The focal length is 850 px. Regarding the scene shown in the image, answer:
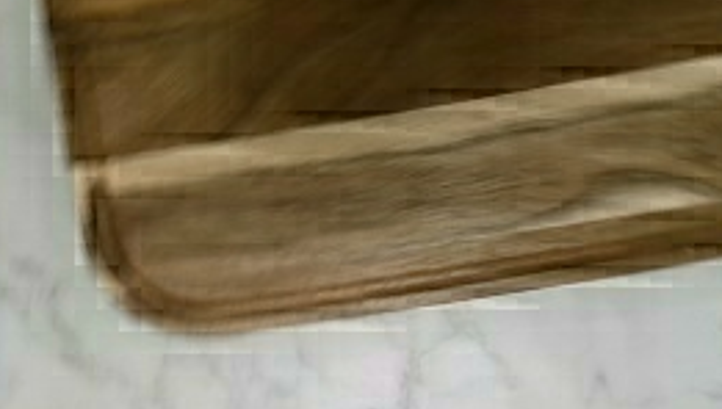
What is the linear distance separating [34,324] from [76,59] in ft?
0.41

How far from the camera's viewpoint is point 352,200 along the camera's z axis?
1.287ft

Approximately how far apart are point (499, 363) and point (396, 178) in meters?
0.10

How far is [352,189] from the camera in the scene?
392 mm

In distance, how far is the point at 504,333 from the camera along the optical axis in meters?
0.40

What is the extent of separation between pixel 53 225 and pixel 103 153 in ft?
0.15

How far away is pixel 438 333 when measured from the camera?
1.323 ft

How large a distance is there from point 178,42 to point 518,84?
160 mm

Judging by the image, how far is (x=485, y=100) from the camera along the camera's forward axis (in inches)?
15.54

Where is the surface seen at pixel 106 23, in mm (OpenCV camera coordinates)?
(-120, -86, 397)

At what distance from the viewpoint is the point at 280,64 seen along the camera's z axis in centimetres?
39.5

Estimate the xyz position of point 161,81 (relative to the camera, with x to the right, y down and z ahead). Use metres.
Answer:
(-0.093, -0.058, 0.395)

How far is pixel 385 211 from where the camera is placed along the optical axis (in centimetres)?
39.2

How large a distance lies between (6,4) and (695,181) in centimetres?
33.8

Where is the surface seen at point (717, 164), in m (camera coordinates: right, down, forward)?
(0.163, -0.019, 0.395)

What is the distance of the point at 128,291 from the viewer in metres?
0.39

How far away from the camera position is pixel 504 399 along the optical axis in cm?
40.2

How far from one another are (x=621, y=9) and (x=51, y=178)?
28.2 centimetres
